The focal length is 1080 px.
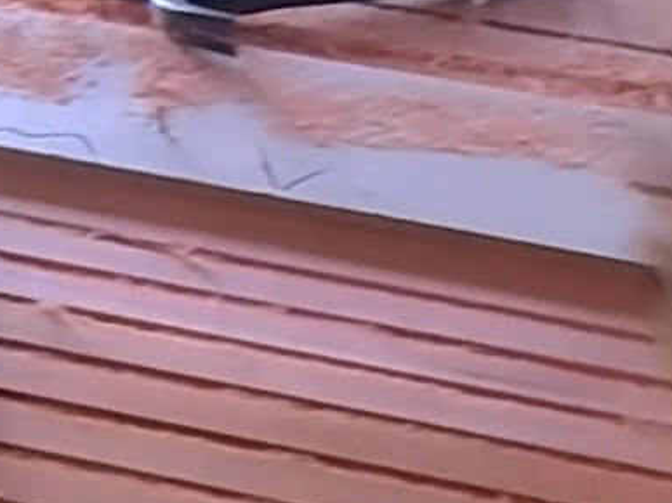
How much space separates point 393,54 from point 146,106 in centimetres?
19.3

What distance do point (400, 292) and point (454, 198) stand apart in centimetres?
7.6

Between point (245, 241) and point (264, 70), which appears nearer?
point (245, 241)

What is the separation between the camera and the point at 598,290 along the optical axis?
0.677 meters

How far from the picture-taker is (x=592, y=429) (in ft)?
2.048

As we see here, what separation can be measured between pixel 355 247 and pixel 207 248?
96 mm

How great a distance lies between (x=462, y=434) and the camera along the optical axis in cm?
62.7

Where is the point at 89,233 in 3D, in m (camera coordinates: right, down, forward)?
(-0.161, -0.012, 0.720)

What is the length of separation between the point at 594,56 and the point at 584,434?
13.07 inches

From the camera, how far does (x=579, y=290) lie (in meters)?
0.678

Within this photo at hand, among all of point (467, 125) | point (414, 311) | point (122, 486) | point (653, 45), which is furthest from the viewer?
point (653, 45)

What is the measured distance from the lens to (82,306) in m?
0.686

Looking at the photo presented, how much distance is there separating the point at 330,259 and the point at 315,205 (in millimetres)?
40

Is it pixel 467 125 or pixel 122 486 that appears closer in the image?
pixel 122 486

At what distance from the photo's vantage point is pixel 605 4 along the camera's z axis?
87.0cm

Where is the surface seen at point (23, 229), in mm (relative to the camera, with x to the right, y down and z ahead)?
(-203, -14, 722)

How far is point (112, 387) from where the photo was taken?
653 millimetres

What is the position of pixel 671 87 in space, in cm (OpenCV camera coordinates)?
(25.1, -12.3, 79.1)

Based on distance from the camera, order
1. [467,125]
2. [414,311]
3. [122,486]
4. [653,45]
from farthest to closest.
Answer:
[653,45], [467,125], [414,311], [122,486]

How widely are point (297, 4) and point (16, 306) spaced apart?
0.320 metres

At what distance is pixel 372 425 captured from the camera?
2.075 ft

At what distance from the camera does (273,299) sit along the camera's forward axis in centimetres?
68.8

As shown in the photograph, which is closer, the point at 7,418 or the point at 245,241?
the point at 7,418
